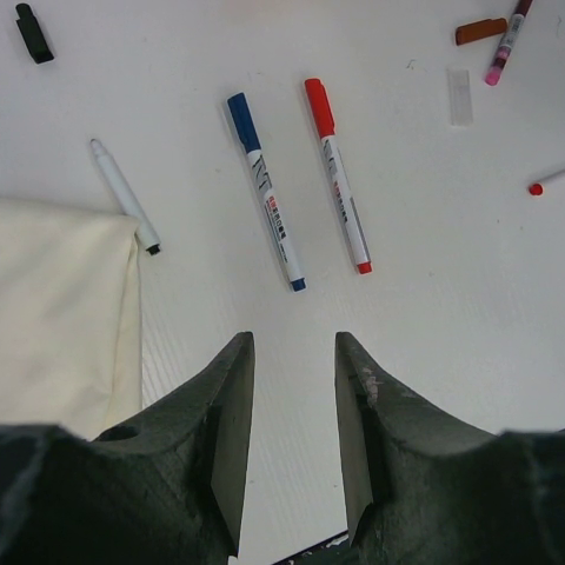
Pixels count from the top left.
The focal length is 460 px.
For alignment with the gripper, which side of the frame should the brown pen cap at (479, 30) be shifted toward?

Left

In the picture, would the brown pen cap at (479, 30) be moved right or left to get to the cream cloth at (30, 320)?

Left

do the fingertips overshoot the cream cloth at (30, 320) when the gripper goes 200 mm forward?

Yep

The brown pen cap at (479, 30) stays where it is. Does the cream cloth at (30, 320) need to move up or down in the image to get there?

Up

